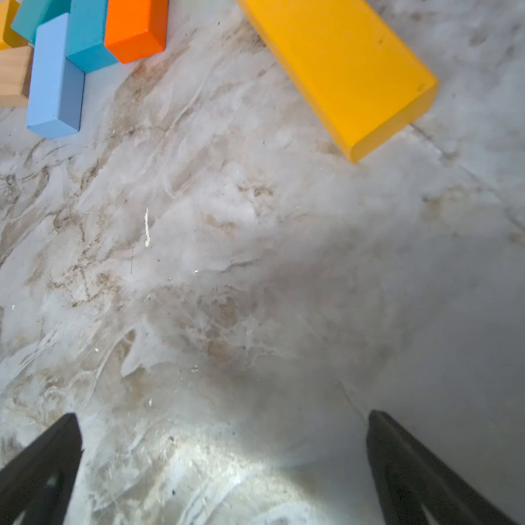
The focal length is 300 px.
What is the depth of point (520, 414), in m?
0.08
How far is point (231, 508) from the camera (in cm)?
11.5
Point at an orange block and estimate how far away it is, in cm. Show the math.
Position in the image: (137, 19)
Endpoints: (105, 31), (166, 31)
Apparent span = 166 - 105 = 61 px
True span ≈ 3.1 cm
Distance from the camera = focal length · true span / apparent span = 300 · 3.1 / 61 = 15.2 cm
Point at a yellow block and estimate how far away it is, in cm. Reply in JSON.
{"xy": [367, 86], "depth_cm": 9.6}
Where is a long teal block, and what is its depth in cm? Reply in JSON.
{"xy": [87, 53], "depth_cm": 16.2}
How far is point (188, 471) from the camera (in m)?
0.12
